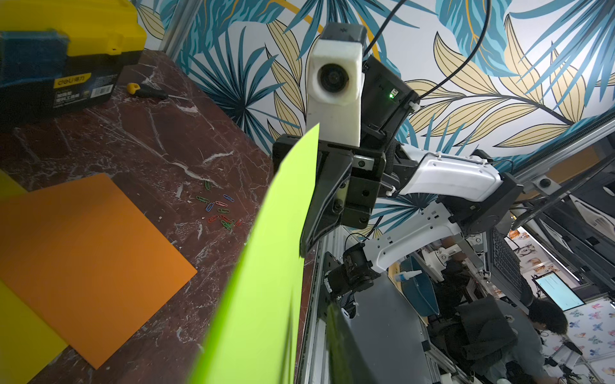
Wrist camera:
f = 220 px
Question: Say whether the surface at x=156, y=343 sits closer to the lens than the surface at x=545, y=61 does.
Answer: Yes

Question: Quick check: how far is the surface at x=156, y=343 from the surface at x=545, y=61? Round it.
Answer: I'd say 98 cm.

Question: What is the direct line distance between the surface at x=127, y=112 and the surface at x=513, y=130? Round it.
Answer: About 99 cm.

